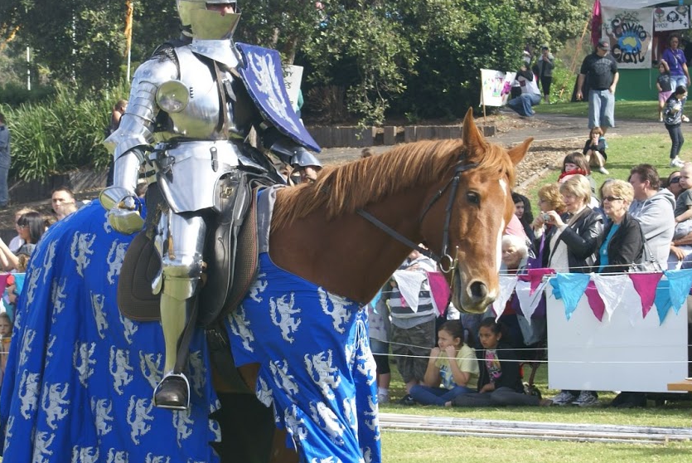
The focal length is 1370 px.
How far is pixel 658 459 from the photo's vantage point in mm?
9039

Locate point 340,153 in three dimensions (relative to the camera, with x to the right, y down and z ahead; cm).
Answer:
(-12, -153, 2706)

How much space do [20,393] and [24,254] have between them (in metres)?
8.21

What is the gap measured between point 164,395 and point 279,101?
1.46m

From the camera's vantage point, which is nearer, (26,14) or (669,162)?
(669,162)

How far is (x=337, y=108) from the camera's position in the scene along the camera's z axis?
31.0 meters

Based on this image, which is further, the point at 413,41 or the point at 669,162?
the point at 413,41

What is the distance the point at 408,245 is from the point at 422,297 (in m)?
7.39

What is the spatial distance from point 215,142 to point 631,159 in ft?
57.9

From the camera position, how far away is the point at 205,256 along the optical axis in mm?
5863

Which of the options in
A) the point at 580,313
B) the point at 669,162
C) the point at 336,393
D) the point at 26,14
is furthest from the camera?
the point at 26,14

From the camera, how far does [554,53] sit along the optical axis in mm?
40725

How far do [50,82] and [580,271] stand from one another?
2586cm

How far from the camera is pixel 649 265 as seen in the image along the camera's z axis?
1222cm

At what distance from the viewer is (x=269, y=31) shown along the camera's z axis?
2704 centimetres

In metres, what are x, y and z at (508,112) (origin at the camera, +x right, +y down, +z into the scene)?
(3.54, -2.60, 30.25)

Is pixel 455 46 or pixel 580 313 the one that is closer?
pixel 580 313

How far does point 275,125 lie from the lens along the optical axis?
246 inches

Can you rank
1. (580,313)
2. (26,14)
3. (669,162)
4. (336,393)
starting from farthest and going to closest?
(26,14)
(669,162)
(580,313)
(336,393)

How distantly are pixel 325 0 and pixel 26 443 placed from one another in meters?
21.6

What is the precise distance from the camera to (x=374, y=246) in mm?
5823

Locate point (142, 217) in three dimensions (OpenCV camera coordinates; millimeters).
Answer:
(-912, -61, 6132)

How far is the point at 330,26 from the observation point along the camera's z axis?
27.8 metres
